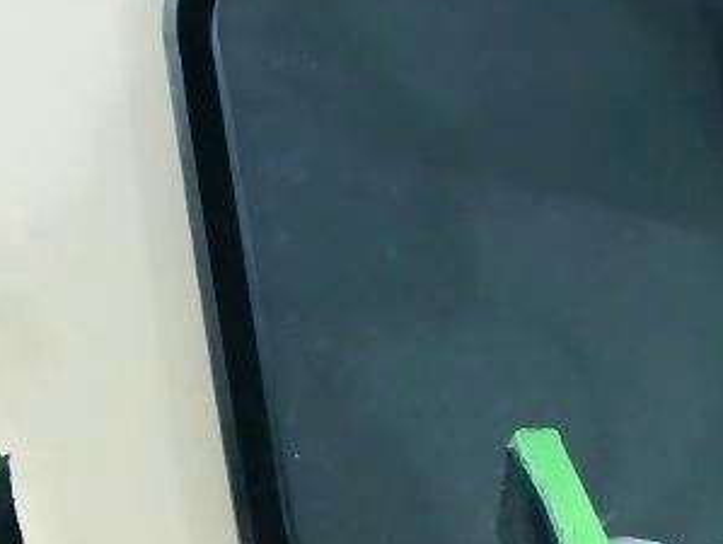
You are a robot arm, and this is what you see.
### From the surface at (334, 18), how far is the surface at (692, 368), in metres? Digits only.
0.16

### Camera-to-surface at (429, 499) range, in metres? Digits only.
0.26

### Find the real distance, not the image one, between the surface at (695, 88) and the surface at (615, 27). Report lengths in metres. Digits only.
0.04

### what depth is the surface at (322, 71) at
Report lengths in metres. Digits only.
0.27

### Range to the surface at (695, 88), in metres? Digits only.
0.29

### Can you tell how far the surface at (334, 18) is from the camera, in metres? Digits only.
0.27

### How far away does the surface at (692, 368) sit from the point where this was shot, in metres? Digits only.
0.27

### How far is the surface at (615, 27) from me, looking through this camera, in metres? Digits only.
0.29

